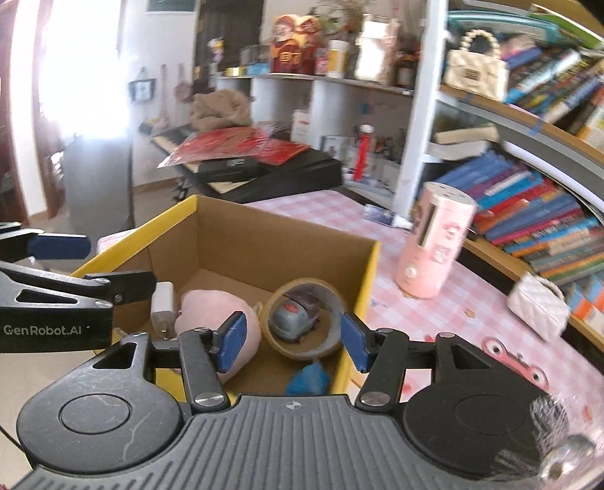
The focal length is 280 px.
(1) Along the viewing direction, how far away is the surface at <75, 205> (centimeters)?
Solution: around 100.6 centimeters
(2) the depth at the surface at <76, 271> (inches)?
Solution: around 7.5 inches
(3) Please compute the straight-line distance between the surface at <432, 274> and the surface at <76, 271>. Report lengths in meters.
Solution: around 0.426 meters
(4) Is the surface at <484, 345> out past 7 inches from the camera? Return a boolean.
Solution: true
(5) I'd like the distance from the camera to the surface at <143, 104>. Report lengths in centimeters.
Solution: around 196.1 centimeters
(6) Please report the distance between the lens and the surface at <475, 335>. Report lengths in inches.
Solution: around 13.1 inches
